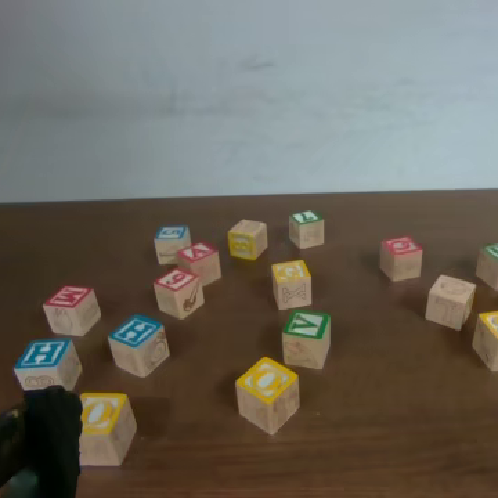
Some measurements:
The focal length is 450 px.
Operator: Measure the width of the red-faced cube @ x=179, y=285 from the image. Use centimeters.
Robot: 4.3 centimetres.
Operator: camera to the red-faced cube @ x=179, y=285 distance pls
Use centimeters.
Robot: 39.5 centimetres.
